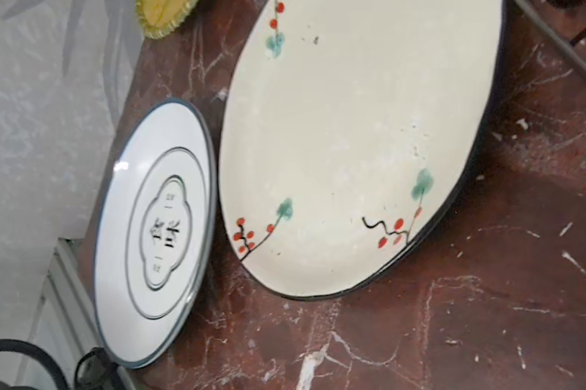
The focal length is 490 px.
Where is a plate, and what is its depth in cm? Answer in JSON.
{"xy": [159, 199], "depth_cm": 41.7}
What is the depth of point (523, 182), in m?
0.194
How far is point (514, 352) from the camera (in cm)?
18.6
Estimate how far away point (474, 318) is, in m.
0.200
